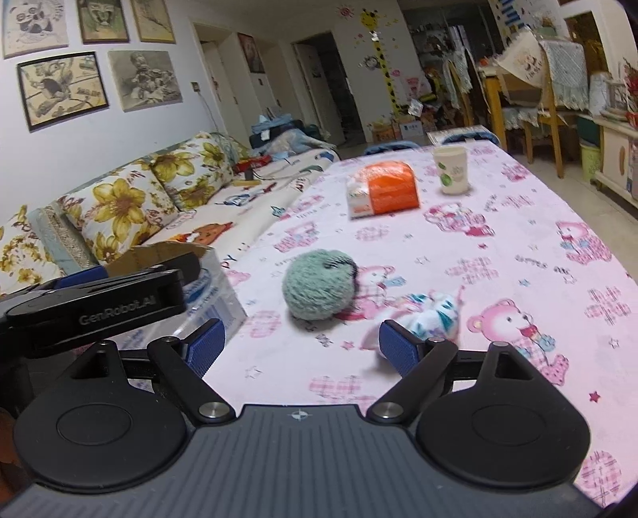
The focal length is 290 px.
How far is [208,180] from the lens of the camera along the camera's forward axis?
133.9 cm

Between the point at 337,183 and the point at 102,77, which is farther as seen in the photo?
the point at 102,77

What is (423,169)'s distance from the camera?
541mm

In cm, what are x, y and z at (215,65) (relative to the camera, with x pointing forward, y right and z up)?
(226.8, -82.7, 175.1)

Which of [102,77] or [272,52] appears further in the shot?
[272,52]

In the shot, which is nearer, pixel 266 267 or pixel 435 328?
pixel 435 328

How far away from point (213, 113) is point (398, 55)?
2415 mm

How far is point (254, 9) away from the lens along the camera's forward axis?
230.3 cm

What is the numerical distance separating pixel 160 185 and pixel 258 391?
120.5 cm

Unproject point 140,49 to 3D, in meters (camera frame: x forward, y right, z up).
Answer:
(1.255, -0.982, 1.229)

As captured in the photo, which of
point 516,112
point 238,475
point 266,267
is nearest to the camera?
point 238,475

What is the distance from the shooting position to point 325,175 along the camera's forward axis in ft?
2.48

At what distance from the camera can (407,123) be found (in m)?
3.12

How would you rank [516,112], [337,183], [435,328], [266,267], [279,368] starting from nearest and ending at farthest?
1. [435,328]
2. [279,368]
3. [266,267]
4. [337,183]
5. [516,112]

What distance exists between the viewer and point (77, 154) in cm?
97.9

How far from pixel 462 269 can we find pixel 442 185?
21.3cm

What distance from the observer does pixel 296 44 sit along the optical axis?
10.400ft

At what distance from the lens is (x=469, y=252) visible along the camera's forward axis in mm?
256

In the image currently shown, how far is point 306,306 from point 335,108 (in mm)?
4180

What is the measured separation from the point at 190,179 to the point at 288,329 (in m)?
1.20

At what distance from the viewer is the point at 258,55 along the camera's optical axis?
2.66m

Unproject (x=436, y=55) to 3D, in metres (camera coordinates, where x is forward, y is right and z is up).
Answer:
(3.017, 1.783, 2.655)

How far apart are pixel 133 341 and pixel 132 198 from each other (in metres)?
0.99
